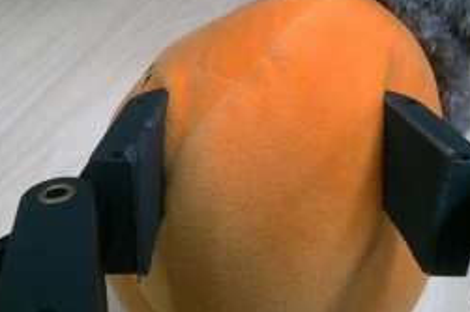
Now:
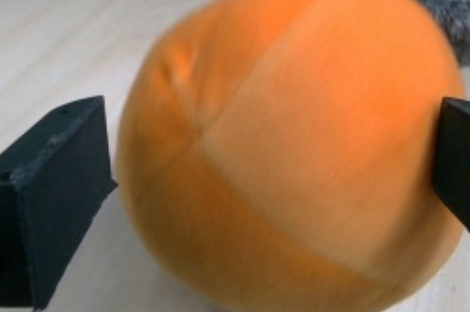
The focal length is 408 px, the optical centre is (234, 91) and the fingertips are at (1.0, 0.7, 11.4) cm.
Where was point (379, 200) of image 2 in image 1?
[326, 242]
